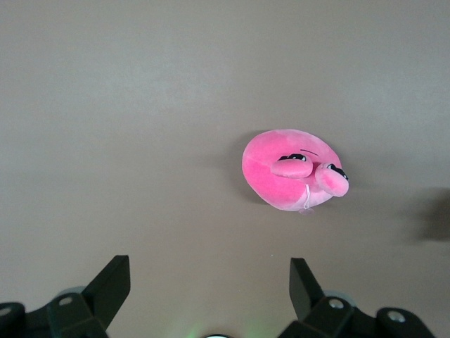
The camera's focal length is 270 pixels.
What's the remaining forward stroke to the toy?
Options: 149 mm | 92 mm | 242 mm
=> 242 mm
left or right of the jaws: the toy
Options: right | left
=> right
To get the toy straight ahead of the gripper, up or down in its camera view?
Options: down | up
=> up
